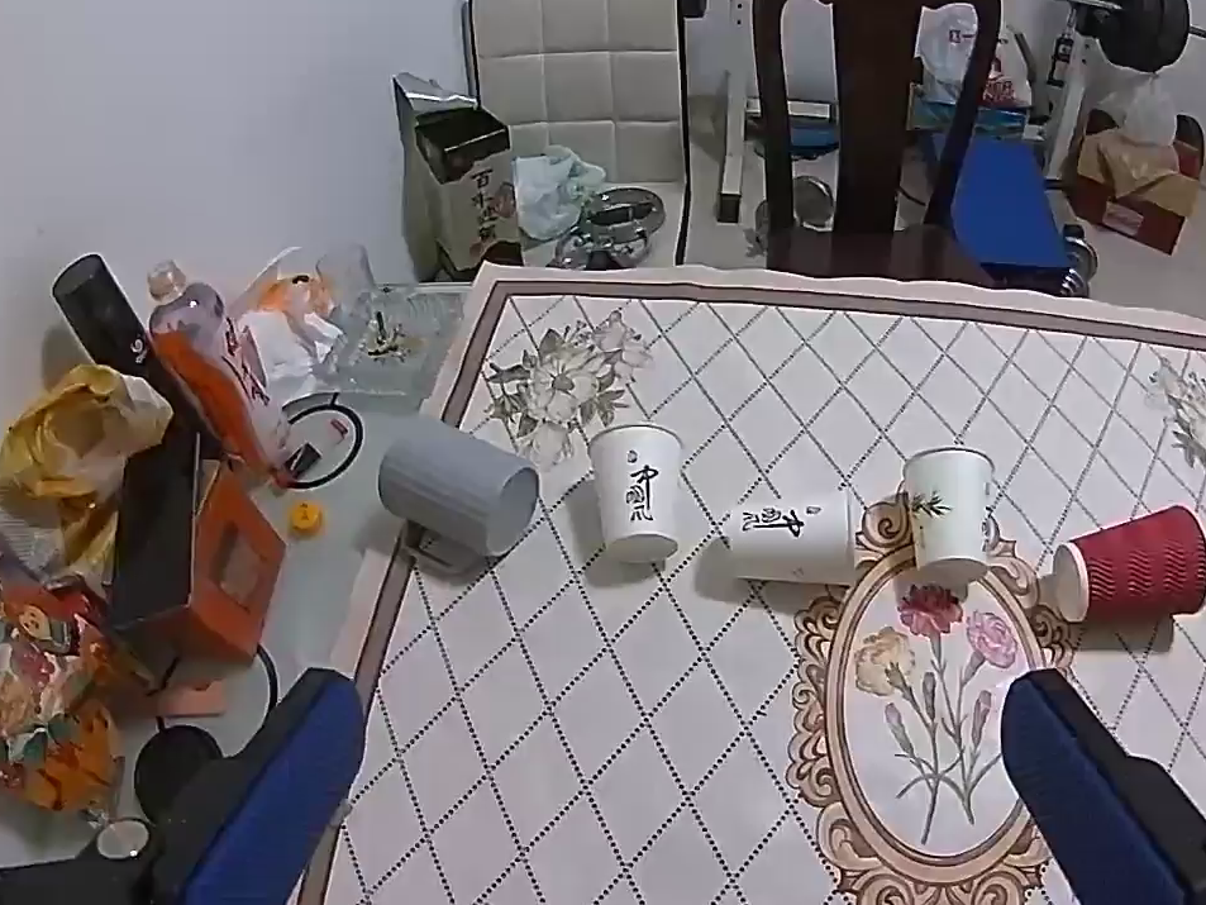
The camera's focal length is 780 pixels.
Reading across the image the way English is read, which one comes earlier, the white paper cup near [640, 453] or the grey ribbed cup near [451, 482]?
the grey ribbed cup
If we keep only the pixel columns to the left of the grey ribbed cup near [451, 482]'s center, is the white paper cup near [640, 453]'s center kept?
no
